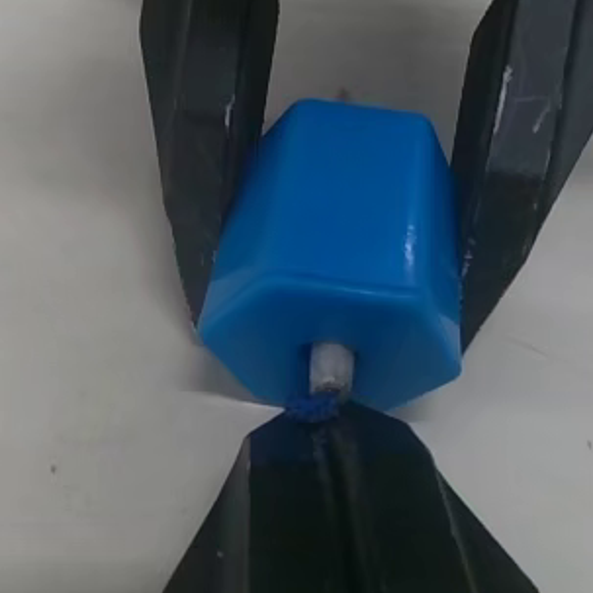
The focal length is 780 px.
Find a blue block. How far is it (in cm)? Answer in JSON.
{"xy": [339, 241], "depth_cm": 8.7}
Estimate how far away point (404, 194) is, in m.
0.090
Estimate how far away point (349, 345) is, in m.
0.089
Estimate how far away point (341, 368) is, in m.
0.087
